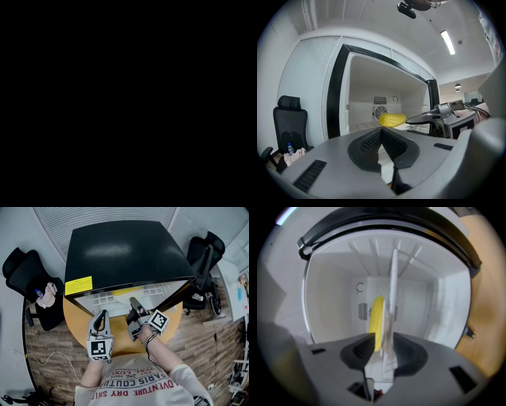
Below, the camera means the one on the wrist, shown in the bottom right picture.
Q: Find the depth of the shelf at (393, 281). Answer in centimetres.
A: Close to 11.0 centimetres.
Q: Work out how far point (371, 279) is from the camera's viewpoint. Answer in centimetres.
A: Roughly 25.4 centimetres from the viewpoint.
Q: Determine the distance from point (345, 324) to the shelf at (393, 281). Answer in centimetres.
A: roughly 25.4 centimetres
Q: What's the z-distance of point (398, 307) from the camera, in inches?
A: The depth is 10.5 inches.
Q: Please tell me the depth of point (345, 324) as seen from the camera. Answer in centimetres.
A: About 22.4 centimetres.
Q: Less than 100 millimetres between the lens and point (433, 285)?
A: No
